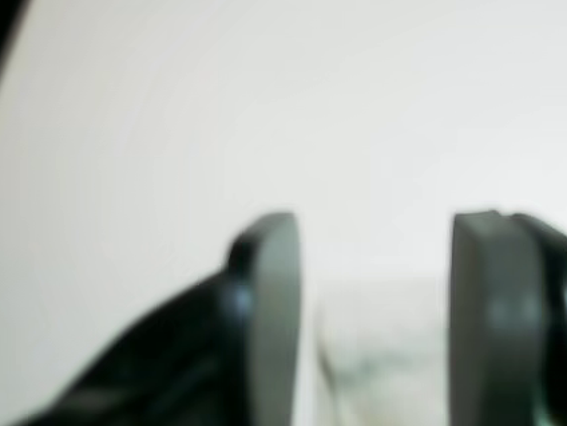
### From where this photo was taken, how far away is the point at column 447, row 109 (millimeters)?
224

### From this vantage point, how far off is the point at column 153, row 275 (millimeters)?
233

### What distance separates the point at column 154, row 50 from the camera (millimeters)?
278

